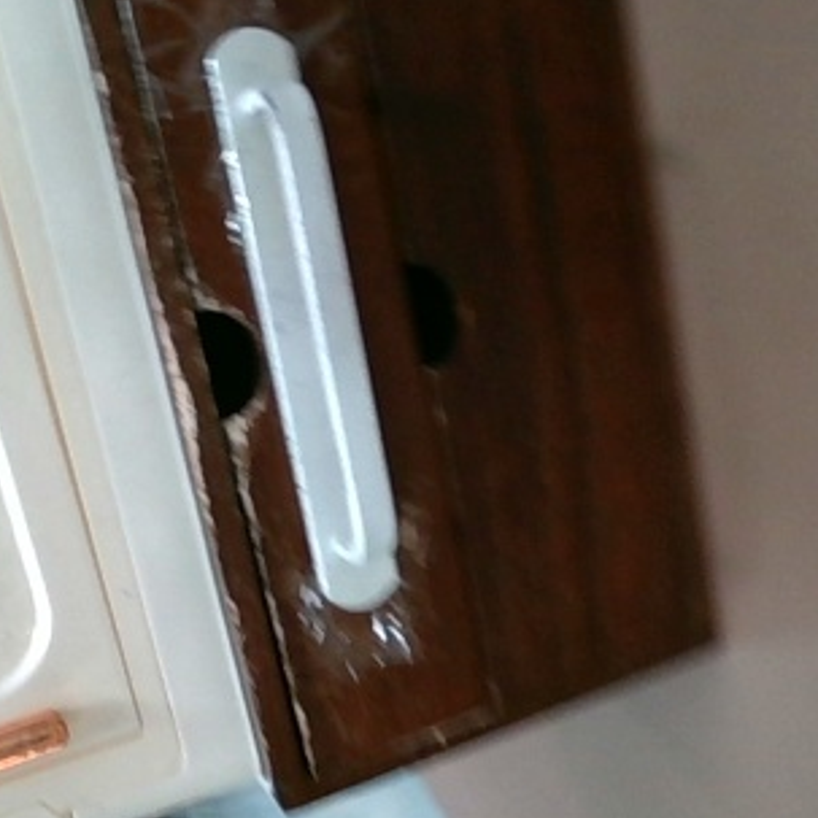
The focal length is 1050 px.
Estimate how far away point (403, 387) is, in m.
0.40
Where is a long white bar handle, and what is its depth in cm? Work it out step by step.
Location: (306, 322)
Edge pixels: (247, 27), (370, 610)
Span in the image = sqrt((370 - 247)**2 + (610 - 27)**2) = 596 px
True span ~ 21.5 cm
Depth = focal length * true span / span in the image = 1050 * 21.5 / 596 = 37.9 cm
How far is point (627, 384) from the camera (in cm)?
43.4
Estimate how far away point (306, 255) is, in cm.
36.6
